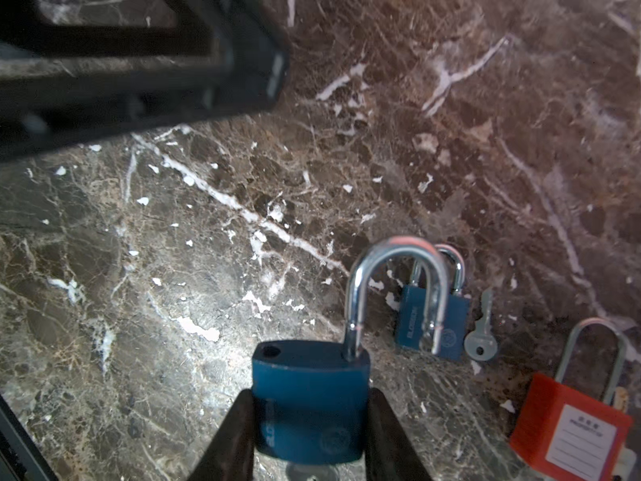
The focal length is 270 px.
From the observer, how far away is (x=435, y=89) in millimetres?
188

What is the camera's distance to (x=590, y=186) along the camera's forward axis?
0.588 feet

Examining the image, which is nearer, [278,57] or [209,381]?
[278,57]

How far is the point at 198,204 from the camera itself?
0.608 ft

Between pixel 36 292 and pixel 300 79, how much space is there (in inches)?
9.34

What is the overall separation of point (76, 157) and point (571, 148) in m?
0.340

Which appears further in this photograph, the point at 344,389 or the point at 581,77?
the point at 581,77

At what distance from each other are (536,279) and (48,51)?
10.47 inches

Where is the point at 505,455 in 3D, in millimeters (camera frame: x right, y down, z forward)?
(112, 123, 166)

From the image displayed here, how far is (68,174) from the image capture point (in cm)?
19.1

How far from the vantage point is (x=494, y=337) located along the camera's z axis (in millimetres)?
172

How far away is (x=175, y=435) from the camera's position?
0.171 m

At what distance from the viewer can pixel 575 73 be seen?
186 millimetres

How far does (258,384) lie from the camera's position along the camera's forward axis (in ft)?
0.265

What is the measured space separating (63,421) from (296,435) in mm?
205

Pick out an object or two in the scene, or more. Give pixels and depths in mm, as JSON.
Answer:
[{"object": "red padlock", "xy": [571, 429], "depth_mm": 148}, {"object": "raised blue padlock", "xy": [310, 409], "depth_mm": 80}]

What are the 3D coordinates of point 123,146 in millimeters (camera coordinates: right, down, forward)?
(-144, -64, 191)
